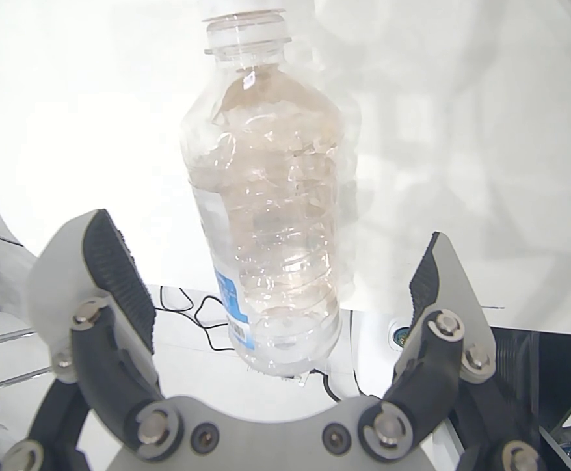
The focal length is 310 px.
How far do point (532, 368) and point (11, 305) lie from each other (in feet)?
7.066

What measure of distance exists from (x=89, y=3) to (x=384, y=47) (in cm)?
14.3

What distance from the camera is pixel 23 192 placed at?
8.64 inches

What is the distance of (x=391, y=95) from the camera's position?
13.9 centimetres

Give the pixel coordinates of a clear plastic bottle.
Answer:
(266, 187)

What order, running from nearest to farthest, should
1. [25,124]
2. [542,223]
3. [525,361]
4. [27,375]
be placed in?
[542,223]
[25,124]
[525,361]
[27,375]

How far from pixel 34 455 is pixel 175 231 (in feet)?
0.528

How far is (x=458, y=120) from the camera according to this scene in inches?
5.53

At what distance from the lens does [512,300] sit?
0.193 meters

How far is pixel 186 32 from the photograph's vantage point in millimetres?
138

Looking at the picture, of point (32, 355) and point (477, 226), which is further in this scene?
point (32, 355)

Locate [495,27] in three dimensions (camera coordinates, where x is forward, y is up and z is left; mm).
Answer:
(117, 83, -85)

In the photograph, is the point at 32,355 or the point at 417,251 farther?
the point at 32,355

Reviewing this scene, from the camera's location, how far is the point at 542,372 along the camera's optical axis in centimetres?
65.0

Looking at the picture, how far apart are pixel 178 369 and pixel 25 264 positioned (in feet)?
2.798

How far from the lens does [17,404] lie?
2169 millimetres

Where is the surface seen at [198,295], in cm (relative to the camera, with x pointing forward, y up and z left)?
(120.2, -23.1, 33.7)

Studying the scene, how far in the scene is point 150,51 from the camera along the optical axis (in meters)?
0.146
